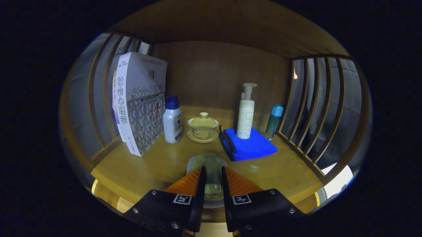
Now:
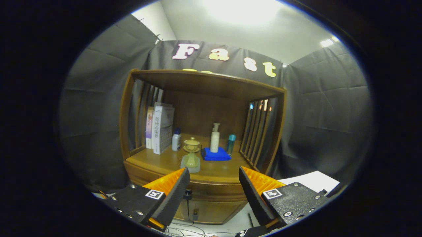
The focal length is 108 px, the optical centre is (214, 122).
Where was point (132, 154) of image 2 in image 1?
[96, 161]
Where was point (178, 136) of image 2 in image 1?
[174, 113]
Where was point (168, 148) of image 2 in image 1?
[159, 140]
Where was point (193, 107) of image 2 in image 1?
[200, 60]
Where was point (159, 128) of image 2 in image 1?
[125, 101]
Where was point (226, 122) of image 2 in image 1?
[261, 86]
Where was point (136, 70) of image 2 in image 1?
out of view
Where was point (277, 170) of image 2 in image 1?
hidden
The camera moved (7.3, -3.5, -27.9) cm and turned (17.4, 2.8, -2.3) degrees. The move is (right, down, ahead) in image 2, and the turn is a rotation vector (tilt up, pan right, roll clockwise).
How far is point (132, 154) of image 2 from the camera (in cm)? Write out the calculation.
In image 1: (96, 161)
Lens distortion: too large to triangulate
Estimated depth ≈ 34.4 cm
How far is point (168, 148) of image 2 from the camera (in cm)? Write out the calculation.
In image 1: (159, 140)
Lens distortion: too large to triangulate
Estimated depth ≈ 52.2 cm
